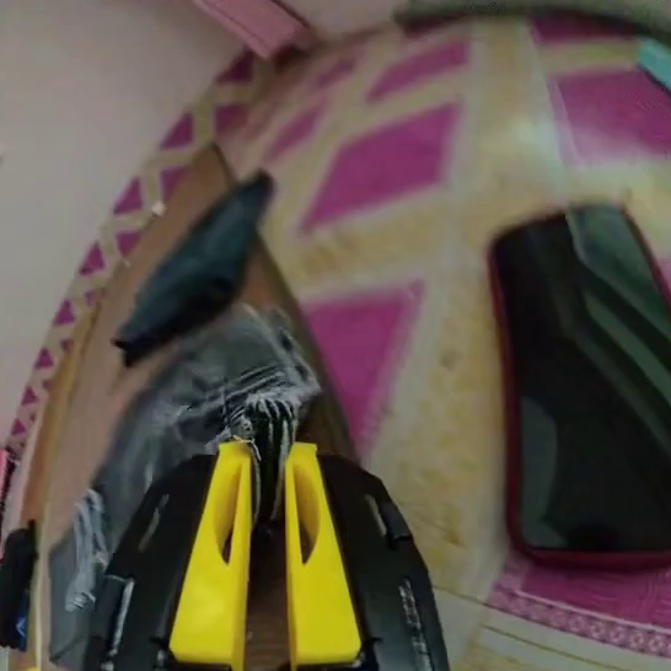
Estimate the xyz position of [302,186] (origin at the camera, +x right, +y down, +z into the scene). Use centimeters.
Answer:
(-4.2, -23.1, 53.0)

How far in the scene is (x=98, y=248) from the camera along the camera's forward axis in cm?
175.4

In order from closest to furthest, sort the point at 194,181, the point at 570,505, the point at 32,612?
the point at 570,505
the point at 32,612
the point at 194,181

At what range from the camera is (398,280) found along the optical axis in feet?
0.99

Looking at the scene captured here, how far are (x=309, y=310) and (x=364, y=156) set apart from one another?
0.824ft

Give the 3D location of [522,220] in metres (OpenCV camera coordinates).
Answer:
(0.144, -0.095, 0.254)

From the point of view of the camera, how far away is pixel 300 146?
0.65 m

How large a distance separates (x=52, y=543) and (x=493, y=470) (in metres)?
1.02

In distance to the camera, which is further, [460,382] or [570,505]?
[460,382]

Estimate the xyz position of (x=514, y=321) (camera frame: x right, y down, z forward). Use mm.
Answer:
(108, -14, 205)

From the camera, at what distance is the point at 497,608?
0.434 ft

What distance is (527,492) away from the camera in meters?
0.15

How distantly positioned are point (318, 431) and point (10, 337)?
269.2cm

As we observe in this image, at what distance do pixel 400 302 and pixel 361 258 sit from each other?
0.265 feet

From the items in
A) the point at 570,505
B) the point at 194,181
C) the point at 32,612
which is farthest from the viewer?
the point at 194,181

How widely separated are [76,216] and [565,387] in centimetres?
224.2

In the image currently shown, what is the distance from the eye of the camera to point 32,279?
1.68 metres

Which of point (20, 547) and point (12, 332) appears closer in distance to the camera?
point (20, 547)

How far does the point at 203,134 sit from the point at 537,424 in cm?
196.4

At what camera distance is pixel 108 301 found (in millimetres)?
1364

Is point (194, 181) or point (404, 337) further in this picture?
point (194, 181)

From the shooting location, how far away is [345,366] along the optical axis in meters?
0.29

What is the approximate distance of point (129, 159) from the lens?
5.202 ft
